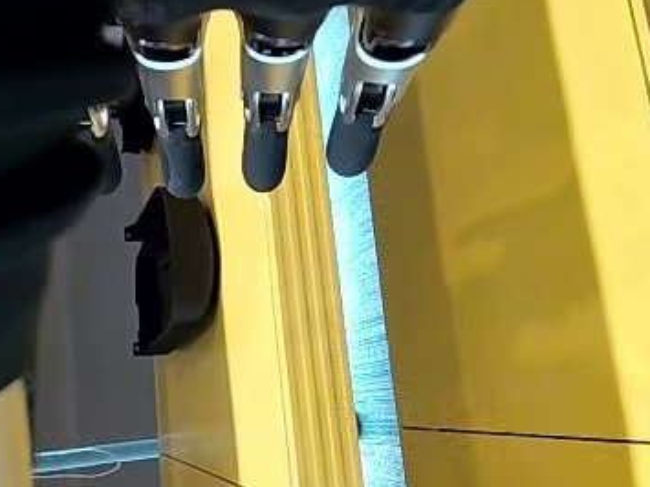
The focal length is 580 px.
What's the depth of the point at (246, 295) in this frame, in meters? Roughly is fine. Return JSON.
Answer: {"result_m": 0.34}
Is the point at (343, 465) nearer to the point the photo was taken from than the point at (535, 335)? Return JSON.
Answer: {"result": true}
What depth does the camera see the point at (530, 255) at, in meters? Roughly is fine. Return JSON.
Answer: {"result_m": 0.60}
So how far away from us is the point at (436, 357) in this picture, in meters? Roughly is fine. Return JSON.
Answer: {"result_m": 0.74}
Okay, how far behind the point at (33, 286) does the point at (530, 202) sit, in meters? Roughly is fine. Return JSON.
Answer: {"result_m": 0.53}
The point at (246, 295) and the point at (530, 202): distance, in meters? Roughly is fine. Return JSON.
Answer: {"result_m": 0.36}
